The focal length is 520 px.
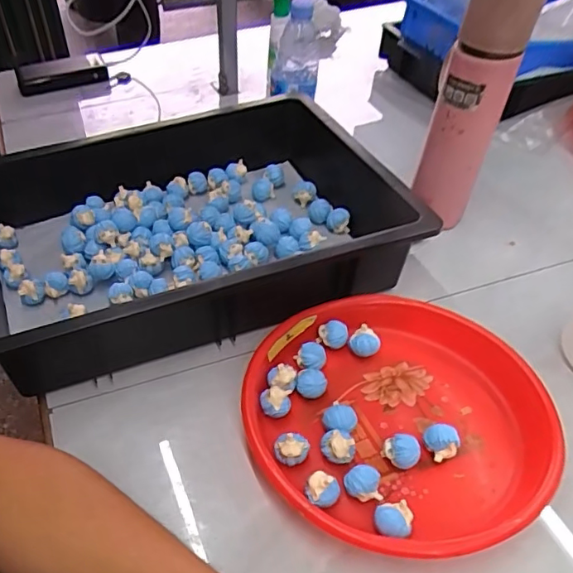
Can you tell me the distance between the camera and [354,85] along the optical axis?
1.197 metres

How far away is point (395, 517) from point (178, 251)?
35.4cm

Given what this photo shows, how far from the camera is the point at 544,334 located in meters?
0.566

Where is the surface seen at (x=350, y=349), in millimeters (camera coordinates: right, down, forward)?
(61, 63, 522)

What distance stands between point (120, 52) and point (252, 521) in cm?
93.8

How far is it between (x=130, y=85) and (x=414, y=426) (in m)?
0.780

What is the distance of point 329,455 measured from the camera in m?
0.425

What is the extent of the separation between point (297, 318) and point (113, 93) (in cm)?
61.6

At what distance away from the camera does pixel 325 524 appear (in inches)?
14.59

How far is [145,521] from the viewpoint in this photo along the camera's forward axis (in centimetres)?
33.8

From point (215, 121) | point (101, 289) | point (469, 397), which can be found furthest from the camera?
point (215, 121)

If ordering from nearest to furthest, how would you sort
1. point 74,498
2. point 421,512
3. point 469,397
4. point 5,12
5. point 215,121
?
1. point 74,498
2. point 421,512
3. point 469,397
4. point 215,121
5. point 5,12

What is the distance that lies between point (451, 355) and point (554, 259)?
0.696 feet

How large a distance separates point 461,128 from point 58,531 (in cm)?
53.9

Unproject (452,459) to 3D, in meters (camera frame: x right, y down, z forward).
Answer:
(0.138, 0.147, 0.448)

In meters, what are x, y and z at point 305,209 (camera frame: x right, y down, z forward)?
(0.019, -0.092, 0.692)

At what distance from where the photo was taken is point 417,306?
0.545 m

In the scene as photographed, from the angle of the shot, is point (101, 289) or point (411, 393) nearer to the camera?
point (411, 393)

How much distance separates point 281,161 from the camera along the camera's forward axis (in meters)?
0.753

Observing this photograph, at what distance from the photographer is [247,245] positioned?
0.603m

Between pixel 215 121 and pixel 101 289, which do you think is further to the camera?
pixel 215 121

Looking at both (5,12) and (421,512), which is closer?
(421,512)

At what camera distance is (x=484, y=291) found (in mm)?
613
